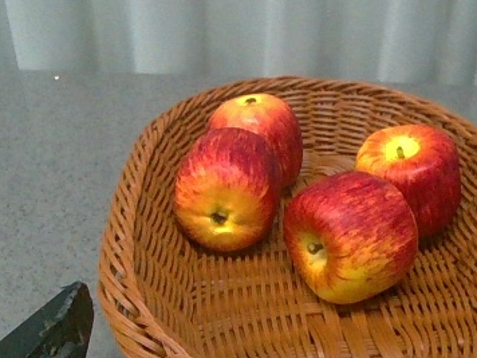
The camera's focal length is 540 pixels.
Question: How far ahead of the fingertips, in the direction they point, is the red-and-yellow apple located at (228, 176)?
A. 8.9 cm
B. 18.4 cm
Answer: B.

Question: Would you say the red-and-yellow apple located at (228, 176) is left or right of the gripper?
A. left
B. right
Answer: A.

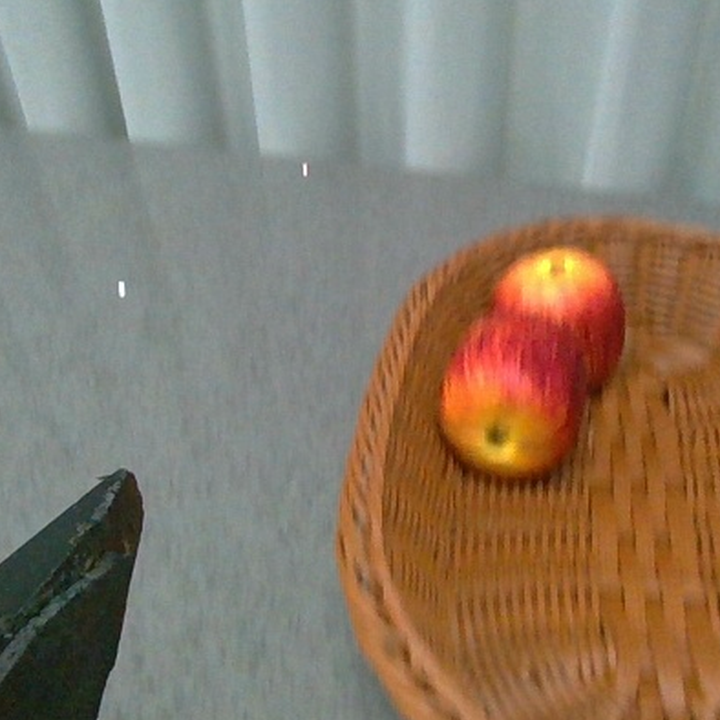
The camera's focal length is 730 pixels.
Question: How far ahead of the fingertips, in the direction they point, is the wicker basket located at (571, 611)?
A. 11.0 cm
B. 19.7 cm
Answer: A.

Question: Would you say the apple located at (512, 381) is left or right of the gripper?
A. left
B. right
Answer: B.

